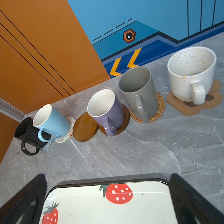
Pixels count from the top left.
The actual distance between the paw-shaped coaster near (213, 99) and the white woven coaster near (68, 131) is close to 0.455 m.
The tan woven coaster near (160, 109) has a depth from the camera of 0.356 m.
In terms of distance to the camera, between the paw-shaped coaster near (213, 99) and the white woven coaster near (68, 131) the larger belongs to the white woven coaster.
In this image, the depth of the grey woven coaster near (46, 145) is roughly 0.490 m.
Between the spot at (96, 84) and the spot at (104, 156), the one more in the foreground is the spot at (104, 156).
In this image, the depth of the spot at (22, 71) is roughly 0.547 m.
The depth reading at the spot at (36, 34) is 0.432 m.
